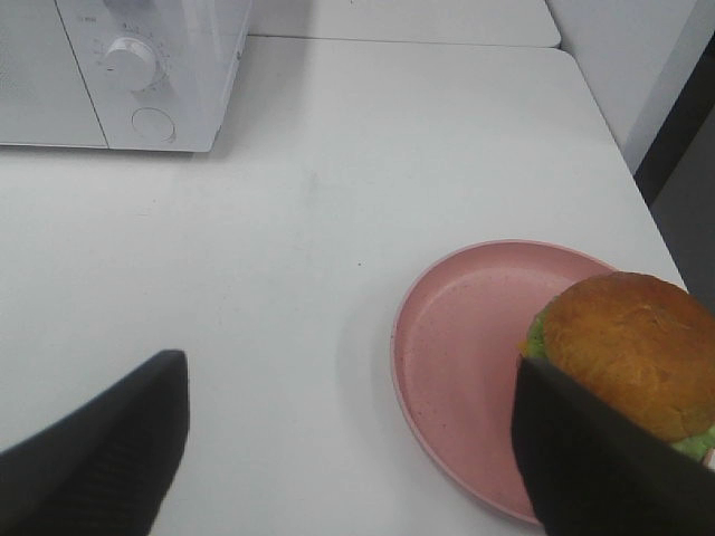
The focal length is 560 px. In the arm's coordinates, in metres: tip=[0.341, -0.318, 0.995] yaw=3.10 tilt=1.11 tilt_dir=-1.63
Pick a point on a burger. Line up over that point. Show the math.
Burger: at (631, 347)
Going straight down, the gripper lands: below the picture
Error right in the picture ≈ 0.156 m
Error up in the picture ≈ 0.104 m
Picture right, in the arm's axes = (cos(yaw), sin(yaw)) = (cos(3.10), sin(3.10)) = (-0.999, 0.042)
Picture up, in the arm's axes = (-sin(yaw), cos(yaw)) = (-0.042, -0.999)
Move = error right * picture right + error up * picture up = 0.156 * (-0.999, 0.042) + 0.104 * (-0.042, -0.999) = (-0.160, -0.097) m
Goal = tip + move = (0.341, -0.318) + (-0.160, -0.097) = (0.181, -0.415) m
Length of the move = sqrt((-0.160)^2 + (-0.097)^2) = 0.187 m
Already lined up (within 0.02 m)? 0.187 >= 0.02, so no
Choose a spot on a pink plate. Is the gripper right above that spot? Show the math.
Pink plate: at (464, 336)
Going straight down, the gripper lands: below the picture
Error right in the picture ≈ 0.094 m
Error up in the picture ≈ 0.168 m
Picture right, in the arm's axes = (cos(yaw), sin(yaw)) = (cos(3.10), sin(3.10)) = (-0.999, 0.042)
Picture up, in the arm's axes = (-sin(yaw), cos(yaw)) = (-0.042, -0.999)
Move = error right * picture right + error up * picture up = 0.094 * (-0.999, 0.042) + 0.168 * (-0.042, -0.999) = (-0.101, -0.164) m
Goal = tip + move = (0.341, -0.318) + (-0.101, -0.164) = (0.240, -0.482) m
Length of the move = sqrt((-0.101)^2 + (-0.164)^2) = 0.193 m
Lined up (within 0.02 m)? 0.193 >= 0.02, so no
